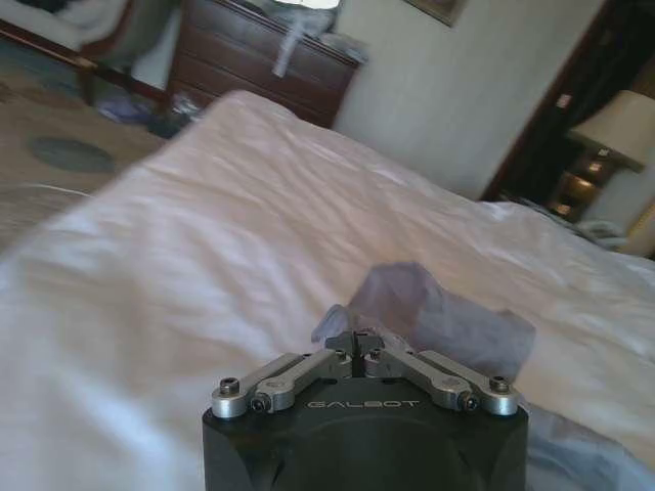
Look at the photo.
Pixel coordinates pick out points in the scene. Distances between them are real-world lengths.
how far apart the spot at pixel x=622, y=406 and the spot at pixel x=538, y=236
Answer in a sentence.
The straight-line distance between the spot at pixel x=622, y=406 and the spot at pixel x=538, y=236 is 87 centimeters.
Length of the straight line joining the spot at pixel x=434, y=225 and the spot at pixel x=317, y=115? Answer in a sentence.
The direct distance between the spot at pixel x=434, y=225 and the spot at pixel x=317, y=115 works out to 207 centimeters.
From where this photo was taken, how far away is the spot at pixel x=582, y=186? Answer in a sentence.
Looking through the camera, the spot at pixel x=582, y=186 is about 228 centimeters away.
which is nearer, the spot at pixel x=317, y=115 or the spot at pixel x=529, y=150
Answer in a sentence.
Weighing the spot at pixel x=317, y=115 against the spot at pixel x=529, y=150 for camera distance, the nearer is the spot at pixel x=317, y=115.
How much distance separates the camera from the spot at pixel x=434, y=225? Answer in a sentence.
Along the camera's viewing axis, the spot at pixel x=434, y=225 is 101 centimeters out.
